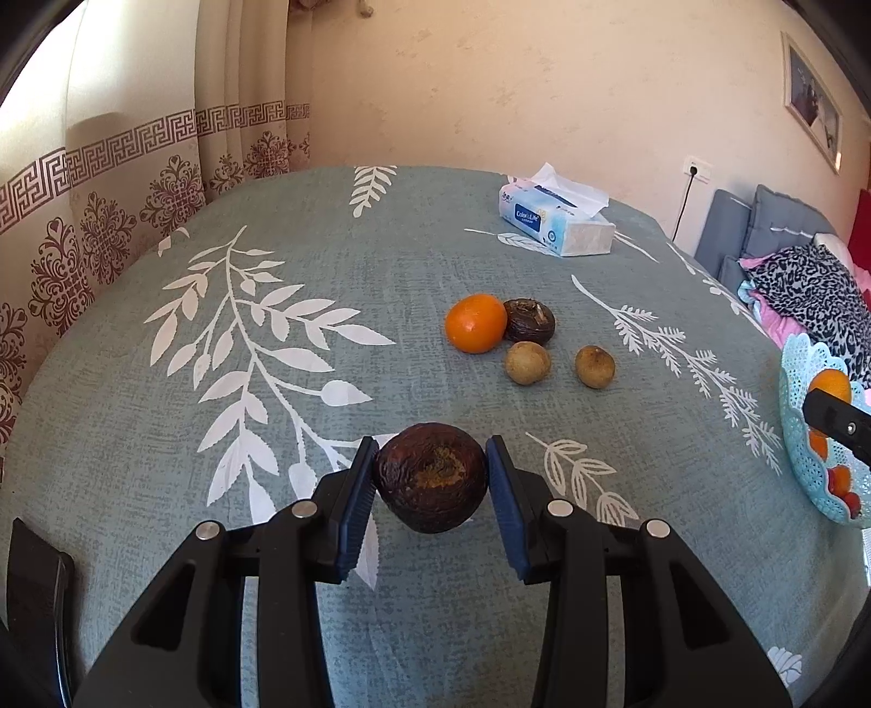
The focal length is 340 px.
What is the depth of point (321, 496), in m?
0.08
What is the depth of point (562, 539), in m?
0.07
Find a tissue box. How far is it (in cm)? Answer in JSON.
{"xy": [531, 207], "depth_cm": 34.2}
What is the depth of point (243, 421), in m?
0.16
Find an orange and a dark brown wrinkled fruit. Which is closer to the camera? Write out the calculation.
Orange: pixel (476, 323), depth ~ 20.1 cm
Dark brown wrinkled fruit: pixel (430, 472), depth ~ 10.0 cm
Comparison: 10.0 < 20.1
Answer: dark brown wrinkled fruit
